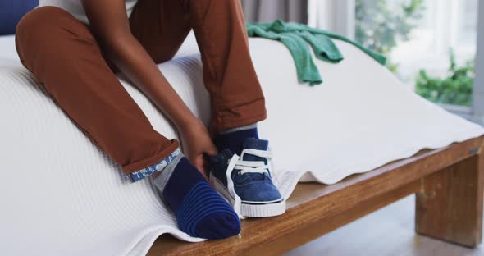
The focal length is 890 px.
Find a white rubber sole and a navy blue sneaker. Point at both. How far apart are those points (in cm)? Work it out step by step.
White rubber sole: at (251, 205), depth: about 167.3 cm
Navy blue sneaker: at (248, 180), depth: about 170.8 cm
Gap in the image plane: about 4.6 cm
Depth gap = 170.8 - 167.3 = 3.5 cm
Straight-line distance = sqrt(gap in the image plane^2 + depth gap^2) = sqrt(4.6^2 + 3.5^2) = 5.8 cm
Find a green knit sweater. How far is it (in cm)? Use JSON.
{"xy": [301, 48], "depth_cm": 214.4}
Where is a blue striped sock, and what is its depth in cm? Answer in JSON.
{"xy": [198, 204], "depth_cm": 161.7}
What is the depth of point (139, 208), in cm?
171.4
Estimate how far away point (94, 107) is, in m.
1.656
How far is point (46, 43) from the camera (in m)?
1.663
